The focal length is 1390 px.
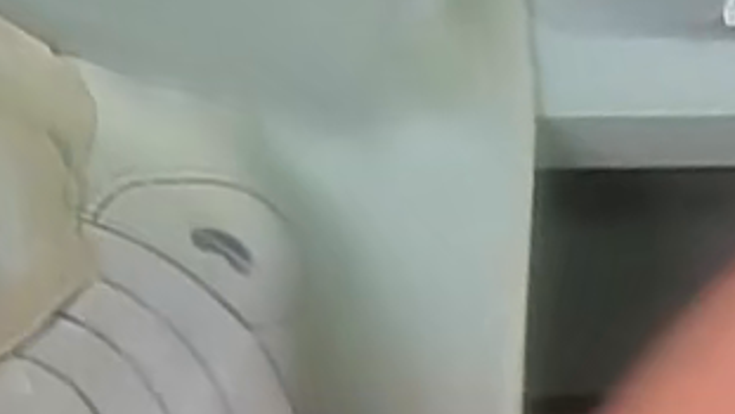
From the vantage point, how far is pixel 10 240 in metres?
0.600

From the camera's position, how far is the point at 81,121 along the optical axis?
2.144ft

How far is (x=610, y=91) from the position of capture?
29.05 inches

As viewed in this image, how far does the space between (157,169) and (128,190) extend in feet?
0.058

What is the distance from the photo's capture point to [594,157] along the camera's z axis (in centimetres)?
75.2

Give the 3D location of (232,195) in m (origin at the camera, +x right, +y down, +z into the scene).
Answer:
(-0.063, -0.005, 0.641)

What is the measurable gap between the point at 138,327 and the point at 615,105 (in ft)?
0.950

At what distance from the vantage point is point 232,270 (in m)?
0.617

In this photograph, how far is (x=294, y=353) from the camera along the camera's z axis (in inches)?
23.45

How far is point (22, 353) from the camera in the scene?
574mm

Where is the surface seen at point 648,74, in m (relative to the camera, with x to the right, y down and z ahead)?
(0.148, -0.070, 0.745)

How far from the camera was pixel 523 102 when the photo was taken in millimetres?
714

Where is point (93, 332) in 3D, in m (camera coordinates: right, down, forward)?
(-0.117, 0.054, 0.588)

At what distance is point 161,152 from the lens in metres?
0.653
